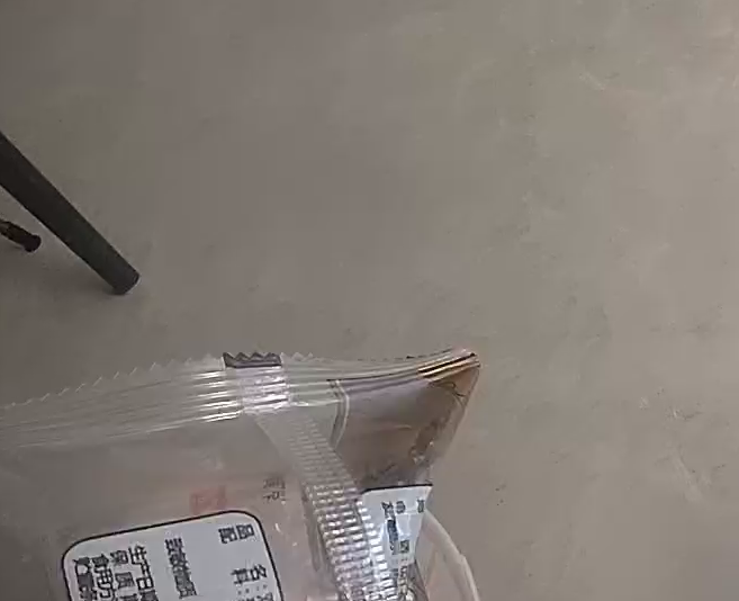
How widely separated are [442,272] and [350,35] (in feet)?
2.07

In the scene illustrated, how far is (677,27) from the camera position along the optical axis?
134.0 centimetres

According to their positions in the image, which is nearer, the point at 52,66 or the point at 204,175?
the point at 204,175

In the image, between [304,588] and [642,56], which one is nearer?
[304,588]

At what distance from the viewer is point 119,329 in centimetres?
108.3

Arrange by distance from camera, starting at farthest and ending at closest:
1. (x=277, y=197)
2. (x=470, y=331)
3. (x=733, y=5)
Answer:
(x=733, y=5) > (x=277, y=197) > (x=470, y=331)

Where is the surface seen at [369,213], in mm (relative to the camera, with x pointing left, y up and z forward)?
(-2, 144, 1138)

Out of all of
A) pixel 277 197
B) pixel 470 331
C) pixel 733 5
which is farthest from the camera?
pixel 733 5

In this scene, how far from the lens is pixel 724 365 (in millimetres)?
943

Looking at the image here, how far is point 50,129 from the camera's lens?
1379mm

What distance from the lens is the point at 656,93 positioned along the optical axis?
1.23m

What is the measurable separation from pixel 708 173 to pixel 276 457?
4.024 ft

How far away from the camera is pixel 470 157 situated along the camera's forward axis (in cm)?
118.0

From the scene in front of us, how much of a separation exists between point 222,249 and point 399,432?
1.05 metres

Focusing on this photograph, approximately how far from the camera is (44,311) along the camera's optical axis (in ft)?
3.69

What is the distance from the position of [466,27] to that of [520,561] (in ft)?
3.44

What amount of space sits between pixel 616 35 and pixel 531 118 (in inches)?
13.73

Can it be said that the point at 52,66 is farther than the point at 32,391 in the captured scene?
Yes

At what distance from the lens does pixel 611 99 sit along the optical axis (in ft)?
4.04

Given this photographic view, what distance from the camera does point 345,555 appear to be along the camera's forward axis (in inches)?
3.86

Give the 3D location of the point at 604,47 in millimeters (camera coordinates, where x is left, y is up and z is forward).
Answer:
(-484, 536, 1312)

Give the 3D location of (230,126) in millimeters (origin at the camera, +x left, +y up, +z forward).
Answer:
(256, 340, 1287)

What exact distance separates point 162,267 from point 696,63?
44.51 inches
